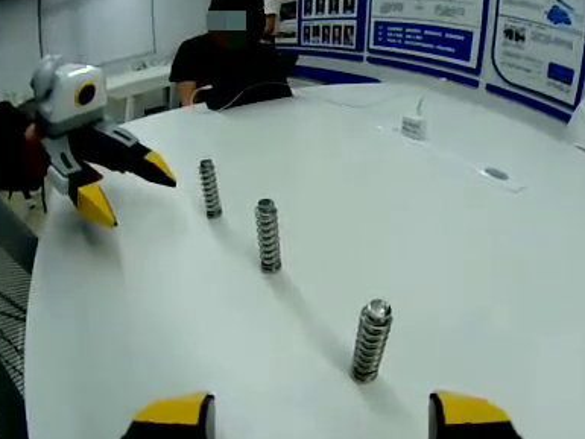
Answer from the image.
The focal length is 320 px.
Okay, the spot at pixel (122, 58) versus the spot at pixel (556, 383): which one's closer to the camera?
the spot at pixel (556, 383)
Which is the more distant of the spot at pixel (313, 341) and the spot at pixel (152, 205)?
the spot at pixel (152, 205)
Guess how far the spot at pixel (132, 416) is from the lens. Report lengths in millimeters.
142 mm
